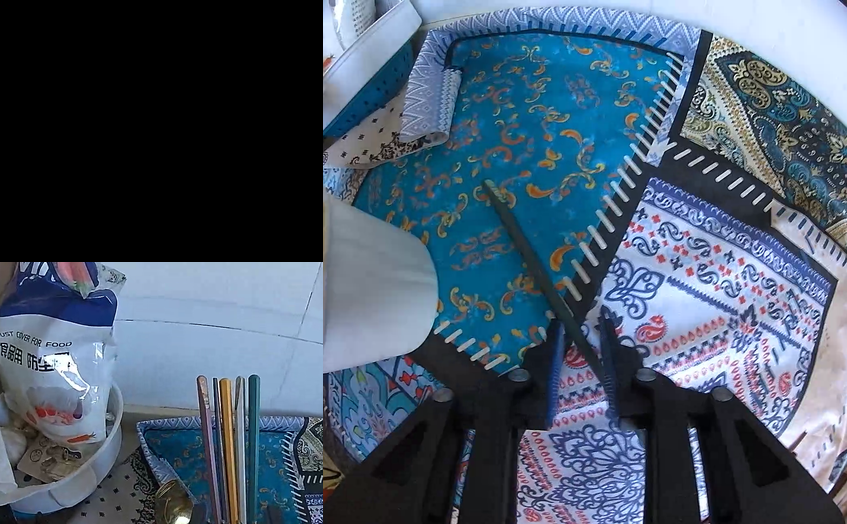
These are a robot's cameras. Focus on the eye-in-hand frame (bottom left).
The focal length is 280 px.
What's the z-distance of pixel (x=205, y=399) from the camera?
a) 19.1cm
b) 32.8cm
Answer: a
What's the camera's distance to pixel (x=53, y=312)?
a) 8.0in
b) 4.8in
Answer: a
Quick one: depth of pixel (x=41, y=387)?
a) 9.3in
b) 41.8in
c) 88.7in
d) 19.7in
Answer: a
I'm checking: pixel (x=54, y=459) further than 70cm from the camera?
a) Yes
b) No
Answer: b
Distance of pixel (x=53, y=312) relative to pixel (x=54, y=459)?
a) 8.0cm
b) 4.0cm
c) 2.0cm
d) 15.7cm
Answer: d
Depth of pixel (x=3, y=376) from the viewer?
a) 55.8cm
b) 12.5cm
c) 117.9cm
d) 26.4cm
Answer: d
